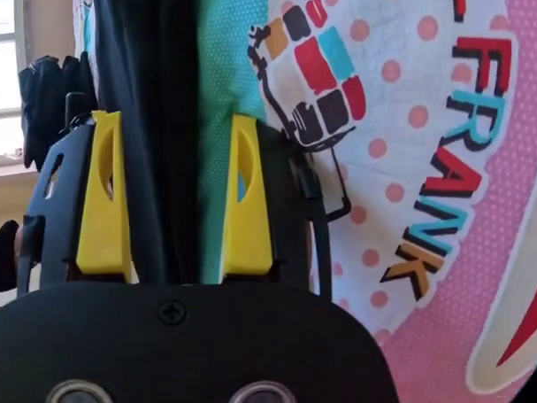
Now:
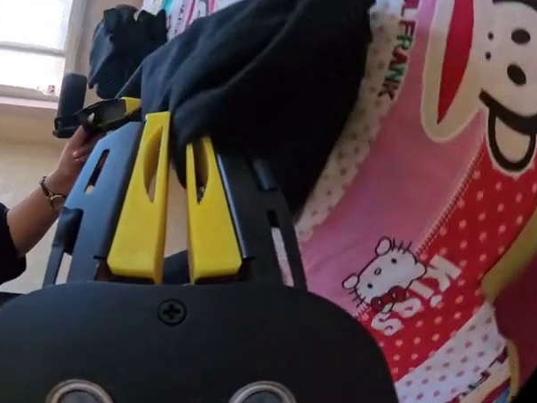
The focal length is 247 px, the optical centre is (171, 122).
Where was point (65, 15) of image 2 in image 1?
[12, 71]
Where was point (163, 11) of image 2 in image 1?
[85, 53]
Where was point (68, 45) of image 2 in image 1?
[21, 102]
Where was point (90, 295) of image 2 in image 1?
on the gripper
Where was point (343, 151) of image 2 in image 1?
hidden
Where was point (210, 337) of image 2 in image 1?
on the gripper
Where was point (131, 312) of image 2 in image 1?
on the gripper
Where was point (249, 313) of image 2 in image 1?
on the gripper
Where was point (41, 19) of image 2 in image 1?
out of view
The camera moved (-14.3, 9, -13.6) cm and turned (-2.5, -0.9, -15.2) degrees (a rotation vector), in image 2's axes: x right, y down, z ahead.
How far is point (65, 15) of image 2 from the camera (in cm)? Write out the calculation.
Match in image 1: (12, 71)
Lens distortion: too large to triangulate
Depth ~ 153.1 cm
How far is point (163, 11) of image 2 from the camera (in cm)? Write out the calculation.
Match in image 1: (85, 53)
Lens distortion: too large to triangulate
Depth ~ 80.0 cm
